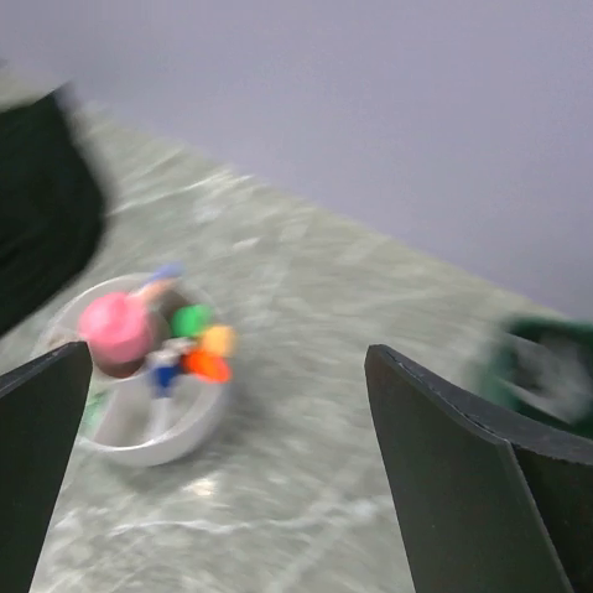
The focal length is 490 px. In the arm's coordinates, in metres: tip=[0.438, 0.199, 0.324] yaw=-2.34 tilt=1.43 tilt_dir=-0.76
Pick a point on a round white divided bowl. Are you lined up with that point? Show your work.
Round white divided bowl: pixel (198, 401)
Going straight down, the gripper lands at: (259, 507)
Gap right in the image ~ -0.044 m
Gap up in the image ~ 0.066 m
Image right, in the arm's axes = (cos(yaw), sin(yaw)) = (cos(-2.34), sin(-2.34)) = (-0.696, -0.718)
Image up, in the arm's axes = (-sin(yaw), cos(yaw)) = (0.718, -0.696)
Move = gap right * image right + gap up * image up = -0.044 * (-0.696, -0.718) + 0.066 * (0.718, -0.696) = (0.078, -0.014) m
New position = tip + move = (0.438, 0.199) + (0.078, -0.014) = (0.516, 0.185) m
Distance to move = sqrt(0.078**2 + (-0.014)**2) = 0.079 m
Lined up (within 0.02 m)? 0.079 >= 0.02, so no
